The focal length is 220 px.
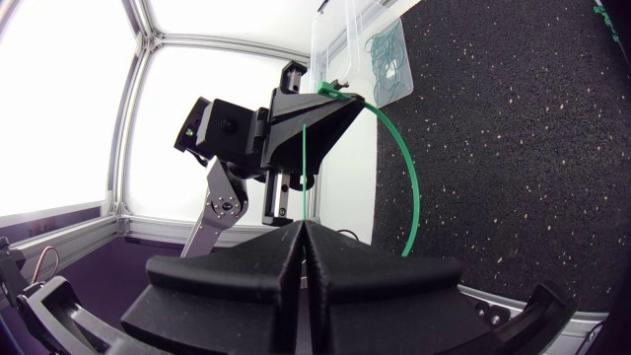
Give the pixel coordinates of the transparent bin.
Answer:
(340, 30)

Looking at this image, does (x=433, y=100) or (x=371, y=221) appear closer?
(x=433, y=100)

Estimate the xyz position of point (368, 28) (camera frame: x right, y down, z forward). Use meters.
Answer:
(0.140, -0.313, 0.425)

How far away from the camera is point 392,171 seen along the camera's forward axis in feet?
1.555

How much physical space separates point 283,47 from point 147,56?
22.63 inches

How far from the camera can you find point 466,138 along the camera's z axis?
298 mm

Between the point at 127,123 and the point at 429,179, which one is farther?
the point at 127,123

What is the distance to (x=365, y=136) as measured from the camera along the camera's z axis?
605 mm

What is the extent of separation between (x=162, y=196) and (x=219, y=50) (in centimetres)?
61.2

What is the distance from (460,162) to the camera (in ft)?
1.011

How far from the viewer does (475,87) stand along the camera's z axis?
0.902 ft

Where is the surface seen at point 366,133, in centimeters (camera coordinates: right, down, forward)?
(16.6, -9.1, 60.2)

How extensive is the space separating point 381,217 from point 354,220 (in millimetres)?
133

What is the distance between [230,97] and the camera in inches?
31.15

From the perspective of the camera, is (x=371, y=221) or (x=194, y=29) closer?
(x=371, y=221)

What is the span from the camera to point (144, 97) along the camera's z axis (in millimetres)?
663

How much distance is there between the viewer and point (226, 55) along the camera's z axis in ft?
2.601

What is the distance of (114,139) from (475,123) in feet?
3.292
